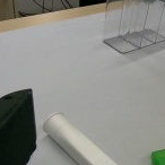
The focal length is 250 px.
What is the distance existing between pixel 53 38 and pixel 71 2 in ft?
5.553

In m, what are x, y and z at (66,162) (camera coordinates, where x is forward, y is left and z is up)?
(0.241, 0.015, -0.078)

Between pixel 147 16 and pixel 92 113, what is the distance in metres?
0.207

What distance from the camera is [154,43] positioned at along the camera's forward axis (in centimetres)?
45.7

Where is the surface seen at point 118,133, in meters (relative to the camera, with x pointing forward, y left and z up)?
(0.273, -0.040, -0.058)

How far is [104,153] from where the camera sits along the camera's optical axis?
226 mm

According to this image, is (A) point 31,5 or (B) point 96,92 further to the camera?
(A) point 31,5

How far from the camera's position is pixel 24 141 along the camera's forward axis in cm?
8.7

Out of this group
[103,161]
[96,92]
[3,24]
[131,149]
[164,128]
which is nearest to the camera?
[103,161]

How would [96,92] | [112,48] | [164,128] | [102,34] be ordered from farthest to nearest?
[102,34], [112,48], [96,92], [164,128]

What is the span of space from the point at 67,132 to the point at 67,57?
18.5 cm

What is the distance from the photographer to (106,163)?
0.217 m

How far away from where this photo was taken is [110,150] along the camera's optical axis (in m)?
0.253

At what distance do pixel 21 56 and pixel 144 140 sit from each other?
0.235 metres

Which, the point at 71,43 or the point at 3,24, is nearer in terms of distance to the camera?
the point at 71,43

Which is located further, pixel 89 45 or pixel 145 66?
pixel 89 45

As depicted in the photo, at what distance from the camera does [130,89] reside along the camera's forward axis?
340 mm

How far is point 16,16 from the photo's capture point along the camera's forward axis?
179.7cm

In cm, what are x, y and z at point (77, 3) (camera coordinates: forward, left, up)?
(205.3, 3.7, 65.0)

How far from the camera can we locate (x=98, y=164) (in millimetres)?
216

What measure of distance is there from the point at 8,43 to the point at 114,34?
181 millimetres

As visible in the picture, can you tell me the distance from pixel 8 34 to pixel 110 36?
184 millimetres

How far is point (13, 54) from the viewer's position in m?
0.401
